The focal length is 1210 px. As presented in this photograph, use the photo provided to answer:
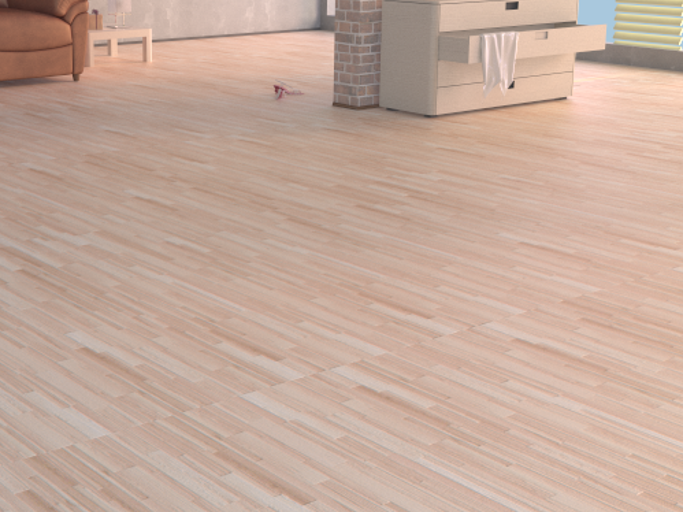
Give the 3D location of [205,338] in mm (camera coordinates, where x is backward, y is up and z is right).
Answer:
(-3087, -211, -346)

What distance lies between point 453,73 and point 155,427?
13.8 feet

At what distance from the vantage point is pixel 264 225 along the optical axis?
4205 millimetres

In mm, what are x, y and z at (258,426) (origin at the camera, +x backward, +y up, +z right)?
(-2580, -360, -178)

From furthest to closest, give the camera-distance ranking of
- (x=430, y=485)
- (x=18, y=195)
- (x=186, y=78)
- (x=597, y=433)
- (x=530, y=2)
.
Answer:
(x=186, y=78)
(x=530, y=2)
(x=18, y=195)
(x=597, y=433)
(x=430, y=485)

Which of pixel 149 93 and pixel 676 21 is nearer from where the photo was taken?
pixel 149 93

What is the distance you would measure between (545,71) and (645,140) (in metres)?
1.18

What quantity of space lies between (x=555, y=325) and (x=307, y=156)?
232 cm

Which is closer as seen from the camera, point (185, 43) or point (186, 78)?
point (186, 78)

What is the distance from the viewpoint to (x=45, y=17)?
736 cm

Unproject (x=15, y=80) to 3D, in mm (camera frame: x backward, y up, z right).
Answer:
(-7637, 1131, -2096)

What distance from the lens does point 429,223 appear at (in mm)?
4273

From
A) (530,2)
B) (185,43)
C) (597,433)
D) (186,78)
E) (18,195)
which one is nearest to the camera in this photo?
(597,433)

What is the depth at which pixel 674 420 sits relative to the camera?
2.68 meters

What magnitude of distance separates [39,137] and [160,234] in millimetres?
1936

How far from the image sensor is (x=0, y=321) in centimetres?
317

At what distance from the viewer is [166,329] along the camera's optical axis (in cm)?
315

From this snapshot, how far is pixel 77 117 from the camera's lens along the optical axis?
630cm

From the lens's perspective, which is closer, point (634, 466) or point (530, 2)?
point (634, 466)

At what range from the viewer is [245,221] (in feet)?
14.0

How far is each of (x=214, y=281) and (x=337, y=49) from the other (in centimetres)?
338

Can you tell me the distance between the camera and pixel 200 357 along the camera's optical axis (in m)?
2.96

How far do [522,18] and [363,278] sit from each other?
3495 millimetres
